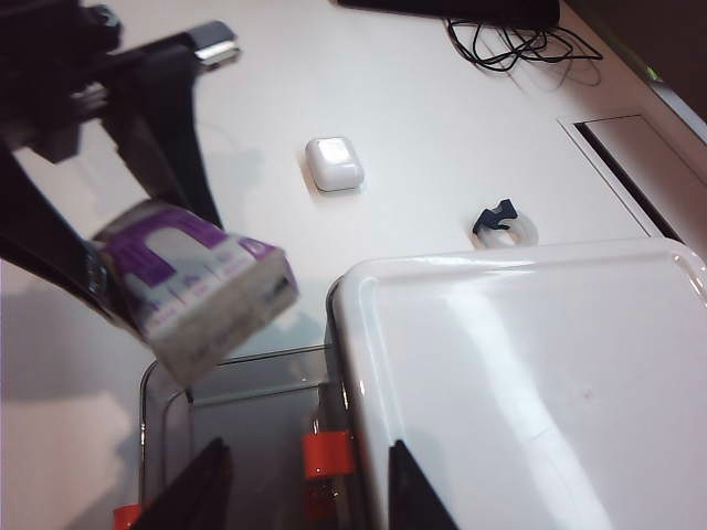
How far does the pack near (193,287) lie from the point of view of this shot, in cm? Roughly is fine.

16

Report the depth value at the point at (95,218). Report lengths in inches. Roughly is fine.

15

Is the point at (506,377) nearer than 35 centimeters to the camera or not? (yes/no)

yes

